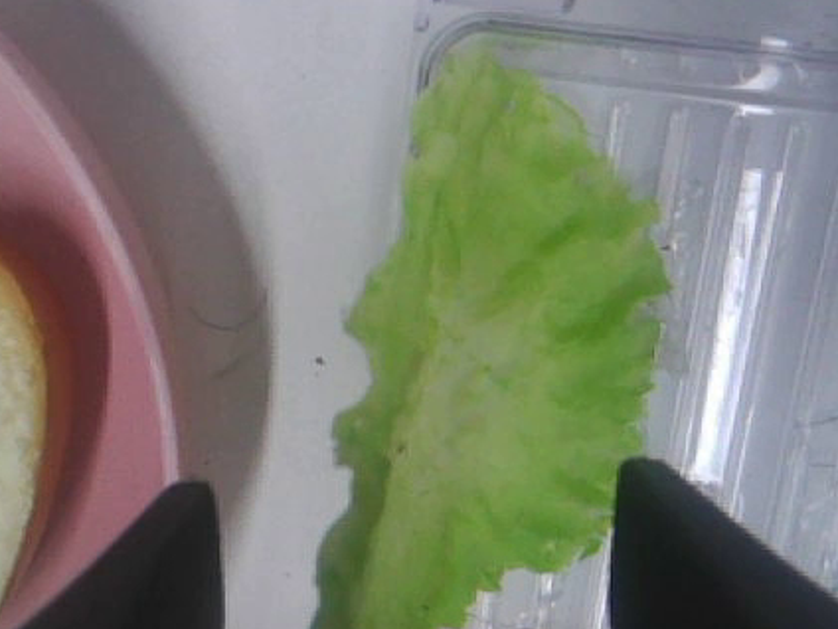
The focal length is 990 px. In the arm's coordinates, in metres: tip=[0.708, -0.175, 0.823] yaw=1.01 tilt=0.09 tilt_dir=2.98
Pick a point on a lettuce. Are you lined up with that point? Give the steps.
Lettuce: at (504, 327)
Going straight down, the gripper lands at: (402, 416)
Gap right in the image ≈ 0.018 m
Gap up in the image ≈ 0.007 m
Image right, in the arm's axes = (cos(yaw), sin(yaw)) = (cos(1.01), sin(1.01)) = (0.532, 0.847)
Image up, in the arm's axes = (-sin(yaw), cos(yaw)) = (-0.847, 0.532)
Move = gap right * image right + gap up * image up = 0.018 * (0.532, 0.847) + 0.007 * (-0.847, 0.532) = (0.004, 0.019) m
New position = tip + move = (0.708, -0.175) + (0.004, 0.019) = (0.712, -0.156) m
Distance to move = sqrt(0.004^2 + 0.019^2) = 0.019 m
Lined up (within 0.02 m)? 0.019 < 0.02, so yes
